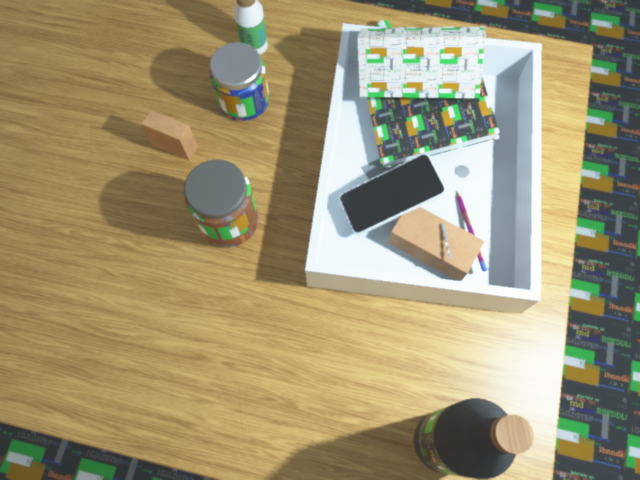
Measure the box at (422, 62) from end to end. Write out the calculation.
True size: about 17.1 cm
Edge pixels: (358, 62), (482, 62)
Size in pixels = 482 - 358 = 124 px
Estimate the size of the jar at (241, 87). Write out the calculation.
True size: about 11.2 cm
Edge pixels: (228, 44), (251, 118)
Size in pixels = sqrt((251 - 228)^2 + (118 - 44)^2) = 77 px
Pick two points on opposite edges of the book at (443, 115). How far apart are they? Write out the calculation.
True size: about 17.0 cm
Edge pixels: (375, 132), (490, 104)
Size in pixels = sqrt((490 - 375)^2 + (132 - 104)^2) = 118 px
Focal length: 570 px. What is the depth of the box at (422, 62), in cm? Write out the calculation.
Distance = focal length * true size / size in pixels = 570 * 17.1 / 124 = 78.6 cm
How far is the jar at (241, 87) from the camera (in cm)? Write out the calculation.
Distance = focal length * true size / size in pixels = 570 * 11.2 / 77 = 82.9 cm
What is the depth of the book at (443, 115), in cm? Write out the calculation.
Distance = focal length * true size / size in pixels = 570 * 17.0 / 118 = 82.1 cm
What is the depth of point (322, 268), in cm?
74.3
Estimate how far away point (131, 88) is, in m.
0.93
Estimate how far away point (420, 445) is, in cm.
68.6
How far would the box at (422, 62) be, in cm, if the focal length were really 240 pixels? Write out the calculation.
Distance = focal length * true size / size in pixels = 240 * 17.1 / 124 = 33.1 cm
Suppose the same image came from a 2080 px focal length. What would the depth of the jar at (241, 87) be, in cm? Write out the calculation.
Distance = focal length * true size / size in pixels = 2080 * 11.2 / 77 = 302.5 cm
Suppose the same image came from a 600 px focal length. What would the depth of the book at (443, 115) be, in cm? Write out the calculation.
Distance = focal length * true size / size in pixels = 600 * 17.0 / 118 = 86.4 cm
